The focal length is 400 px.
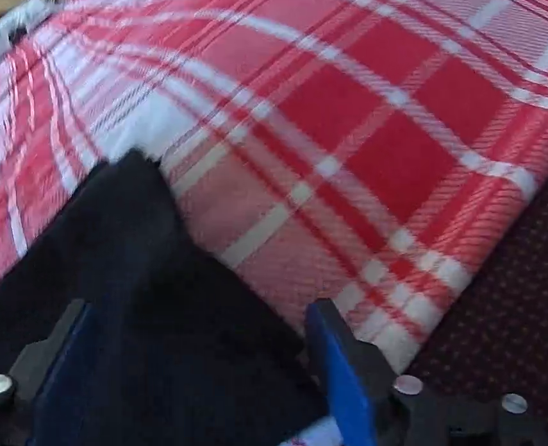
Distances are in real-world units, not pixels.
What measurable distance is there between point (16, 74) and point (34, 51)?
0.292ft

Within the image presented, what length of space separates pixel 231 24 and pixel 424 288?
0.17 metres

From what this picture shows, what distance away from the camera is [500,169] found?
0.366 feet

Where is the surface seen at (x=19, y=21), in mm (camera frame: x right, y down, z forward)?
(-865, -713, 1041)

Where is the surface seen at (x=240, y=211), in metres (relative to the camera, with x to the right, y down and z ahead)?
(-0.012, -0.004, 0.136)

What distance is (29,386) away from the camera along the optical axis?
6.6 cm

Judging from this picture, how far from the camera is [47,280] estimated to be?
146mm

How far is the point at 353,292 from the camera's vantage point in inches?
4.44

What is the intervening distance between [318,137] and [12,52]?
139.5cm

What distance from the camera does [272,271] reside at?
0.406 ft

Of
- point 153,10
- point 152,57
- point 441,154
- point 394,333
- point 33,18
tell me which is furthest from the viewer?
point 33,18

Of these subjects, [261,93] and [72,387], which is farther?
[261,93]

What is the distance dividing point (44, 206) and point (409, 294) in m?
0.17

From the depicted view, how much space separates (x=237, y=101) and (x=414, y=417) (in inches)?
5.34

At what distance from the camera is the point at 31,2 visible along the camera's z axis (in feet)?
3.49

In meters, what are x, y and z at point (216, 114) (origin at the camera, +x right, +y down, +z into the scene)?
(-0.024, -0.046, 0.161)

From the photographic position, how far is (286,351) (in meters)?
0.11

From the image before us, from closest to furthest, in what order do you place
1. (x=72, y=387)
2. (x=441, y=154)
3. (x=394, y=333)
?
1. (x=72, y=387)
2. (x=394, y=333)
3. (x=441, y=154)

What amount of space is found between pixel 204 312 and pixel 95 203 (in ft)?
0.23

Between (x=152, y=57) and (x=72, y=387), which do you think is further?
(x=152, y=57)

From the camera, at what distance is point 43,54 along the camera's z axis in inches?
27.04

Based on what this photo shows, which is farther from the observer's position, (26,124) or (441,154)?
(26,124)

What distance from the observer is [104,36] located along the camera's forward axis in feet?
1.45
